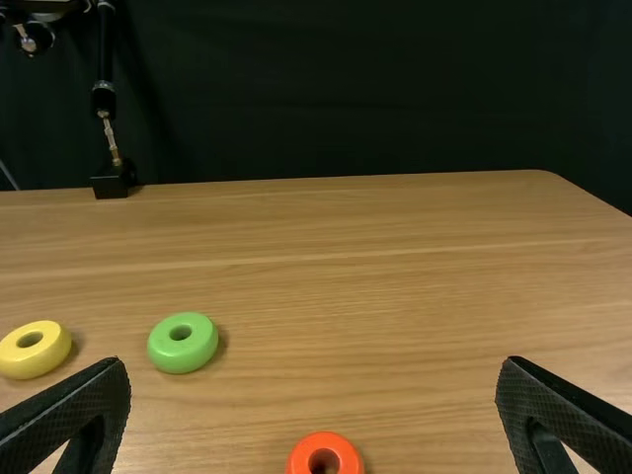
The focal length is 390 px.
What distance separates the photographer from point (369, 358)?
298 mm

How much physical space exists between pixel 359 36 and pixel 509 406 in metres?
0.633

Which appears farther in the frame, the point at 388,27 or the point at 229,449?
the point at 388,27

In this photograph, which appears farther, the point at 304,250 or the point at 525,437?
the point at 304,250

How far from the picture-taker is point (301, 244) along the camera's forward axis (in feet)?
1.462

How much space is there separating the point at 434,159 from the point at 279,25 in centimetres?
35.1

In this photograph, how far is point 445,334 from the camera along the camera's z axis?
12.57 inches

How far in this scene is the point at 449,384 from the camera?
0.905 feet

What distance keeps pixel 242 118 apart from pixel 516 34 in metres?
0.467

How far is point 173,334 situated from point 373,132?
1.681 feet

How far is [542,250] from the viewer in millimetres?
428

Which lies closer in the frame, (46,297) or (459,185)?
(46,297)

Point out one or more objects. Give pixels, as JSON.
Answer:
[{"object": "orange ring", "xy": [325, 439]}]

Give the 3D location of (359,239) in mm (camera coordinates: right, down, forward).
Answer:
(59, 1, 454)

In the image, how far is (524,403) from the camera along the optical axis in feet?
0.269

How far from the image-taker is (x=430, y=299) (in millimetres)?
358

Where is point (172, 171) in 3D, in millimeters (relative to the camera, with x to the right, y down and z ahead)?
(-255, -125, 710)

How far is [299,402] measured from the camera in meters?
0.265
